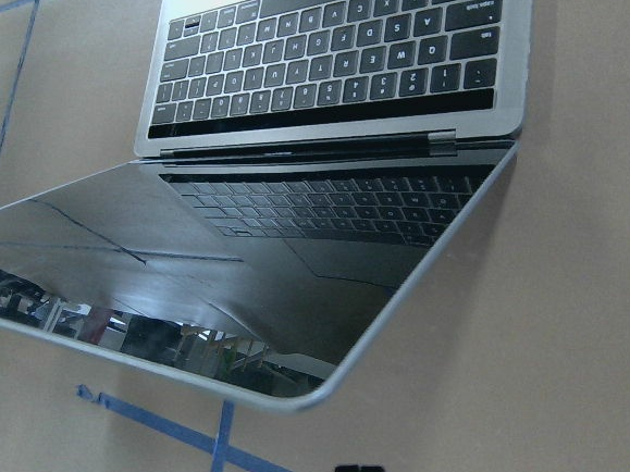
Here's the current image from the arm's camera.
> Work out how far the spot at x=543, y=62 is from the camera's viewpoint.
26.2 cm
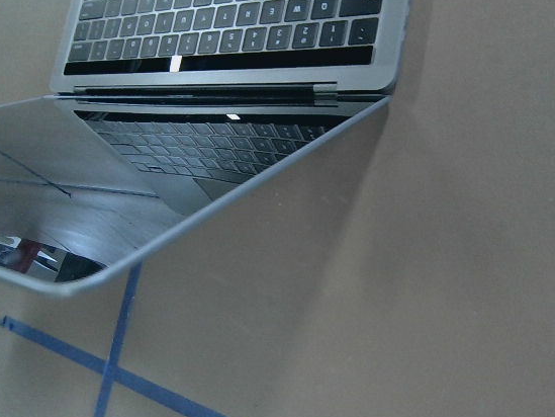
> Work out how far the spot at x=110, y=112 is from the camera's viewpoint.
37.4 cm
